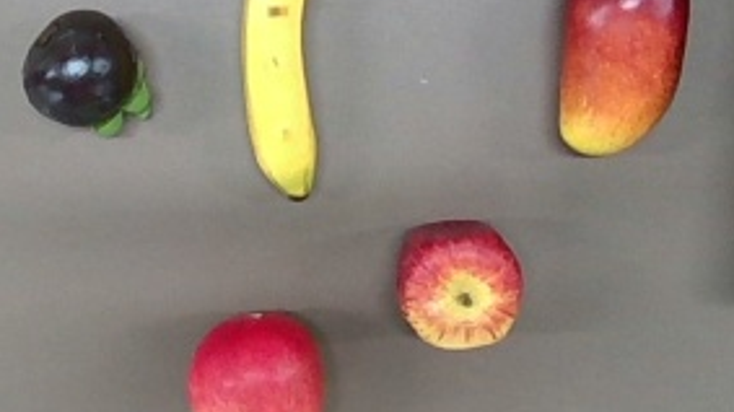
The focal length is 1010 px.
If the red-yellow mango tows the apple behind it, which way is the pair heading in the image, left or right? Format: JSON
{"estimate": "right"}
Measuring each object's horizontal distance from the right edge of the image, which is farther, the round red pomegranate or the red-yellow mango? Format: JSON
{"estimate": "the round red pomegranate"}
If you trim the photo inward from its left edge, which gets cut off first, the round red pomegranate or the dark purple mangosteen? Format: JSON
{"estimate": "the dark purple mangosteen"}
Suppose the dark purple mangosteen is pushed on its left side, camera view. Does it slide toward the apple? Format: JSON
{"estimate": "yes"}
